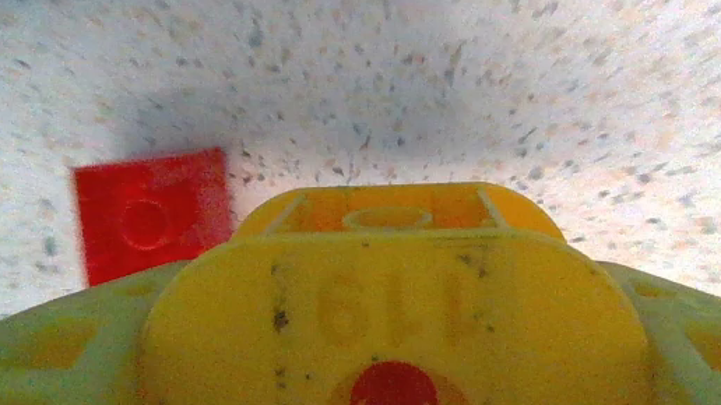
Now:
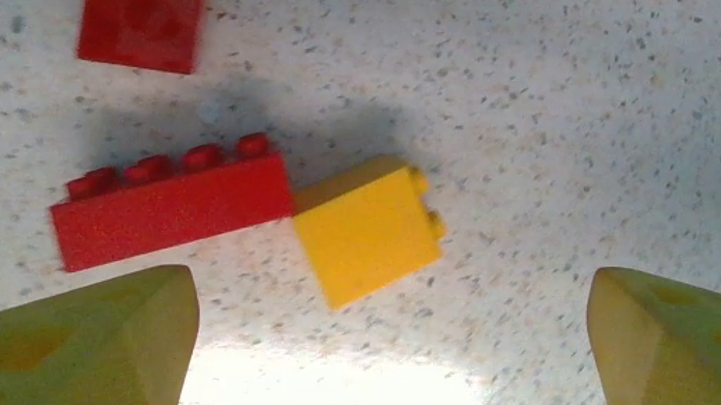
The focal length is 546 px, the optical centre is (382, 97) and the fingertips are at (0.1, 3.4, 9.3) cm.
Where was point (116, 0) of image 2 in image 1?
[113, 220]
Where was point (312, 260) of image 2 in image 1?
out of view
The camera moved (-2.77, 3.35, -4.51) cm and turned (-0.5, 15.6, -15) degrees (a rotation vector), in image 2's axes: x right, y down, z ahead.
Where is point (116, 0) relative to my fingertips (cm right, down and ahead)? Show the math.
In image 1: (113, 220)
Lens distortion: small
With the camera's turn undone = (113, 220) rotated by (0.5, -15.6, 15) degrees = (-134, 129)
Disparity in x = -134 − 116 = -250 px
Pixels from centre = -134 − 382 = -516 px
Depth = (focal length × move right − pixels from centre × move ahead) ÷ disparity = (546 × (-2.77) − (-516) × (-4.51)) ÷ (-250) = (-1512.42 − 2327.16) ÷ (-250) = -3839.58 ÷ (-250) = 15.4 cm
Right of the camera = (x − centre x) × depth ÷ focal length = (116 − 382) × 15.4 ÷ 546 = -7.5 cm
Down from the camera = (y − centre y) × depth ÷ focal length = (0 − 97) × 15.4 ÷ 546 = -2.7 cm
Offset = (right, down, depth) − fingertips = (-7.5, -2.7, 15.4) − (0.1, 3.4, 9.3) = (-7.6, -6.1, 6.1) cm
Between the fingers? no
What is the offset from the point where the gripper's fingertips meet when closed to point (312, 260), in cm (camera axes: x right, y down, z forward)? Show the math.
In image 1: out of view, so can't triangulate
Depth by eye ≈ 16.0 cm
Right of the camera = (x − centre x) × depth ÷ focal length = (312 − 382) × 16.0 ÷ 546 = -2.1 cm
Down from the camera = (y − centre y) × depth ÷ focal length = (260 − 97) × 16.0 ÷ 546 = 4.8 cm
Offset = (right, down, depth) − fingertips = (-2.1, 4.8, 16.0) − (0.1, 3.4, 9.3) = (-2.2, 1.4, 6.7) cm
Between the fingers? no
